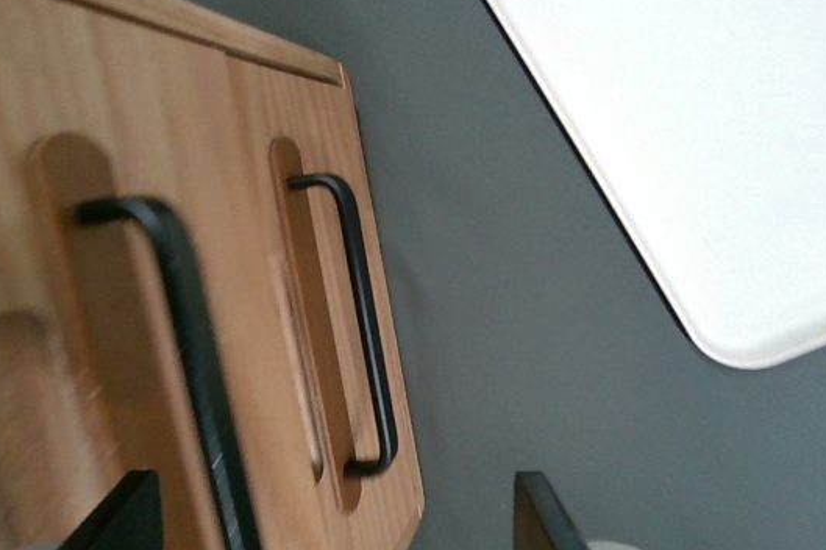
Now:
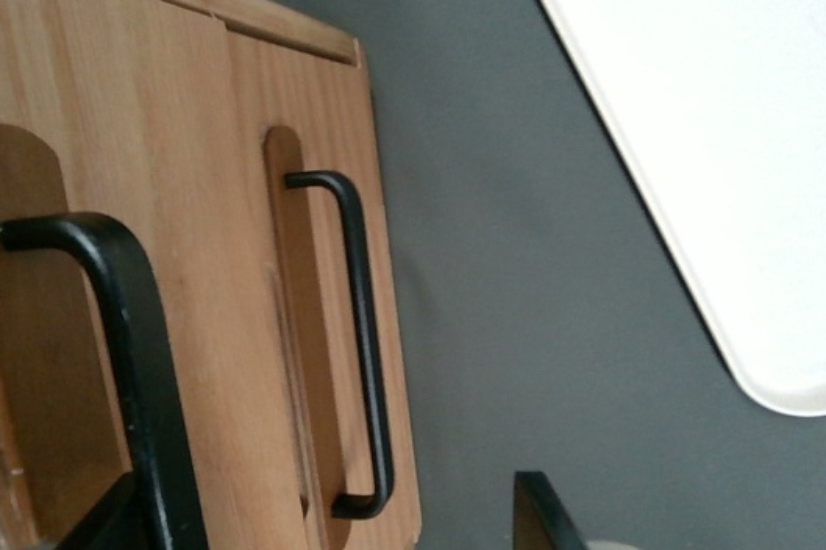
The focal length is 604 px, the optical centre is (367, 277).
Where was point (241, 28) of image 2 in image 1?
[246, 57]
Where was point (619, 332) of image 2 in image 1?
[588, 307]
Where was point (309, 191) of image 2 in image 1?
[309, 192]
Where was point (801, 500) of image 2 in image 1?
[759, 446]
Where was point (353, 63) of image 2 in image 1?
[339, 84]
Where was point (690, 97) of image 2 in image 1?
[633, 97]
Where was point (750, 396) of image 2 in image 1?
[707, 355]
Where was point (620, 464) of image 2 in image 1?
[600, 428]
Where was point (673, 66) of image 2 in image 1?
[616, 71]
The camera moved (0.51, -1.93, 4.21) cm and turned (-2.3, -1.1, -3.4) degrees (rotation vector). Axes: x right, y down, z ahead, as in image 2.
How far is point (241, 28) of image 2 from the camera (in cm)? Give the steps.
Match in image 1: (246, 57)
Lens distortion: small
With the camera's turn undone = (246, 57) rotated by (2.3, 1.1, 3.4) degrees = (270, 23)
Disparity in x = 270 - 241 = 29 px
Pixels from centre = 270 - 367 = -97 px
Depth = (focal length · move right - pixels from centre · move ahead) / disparity = (604 · 0.51 - (-97) · 4.21) / 29 = (308.04 - (-408.37)) / 29 = 716.41 / 29 = 24.7 cm
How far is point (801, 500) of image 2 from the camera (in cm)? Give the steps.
Match in image 1: (759, 446)
Lens distortion: small
With the camera's turn undone = (759, 446) rotated by (2.3, 1.1, 3.4) degrees = (761, 445)
Disparity in y = 445 - 500 = -55 px
Pixels from centre = 445 - 277 = 168 px
Depth = (focal length · move down - pixels from centre · move ahead) / disparity = (604 · (-1.93) - 168 · 4.21) / (-55) = (-1165.72 - 707.28) / (-55) = -1873 / (-55) = 34.1 cm
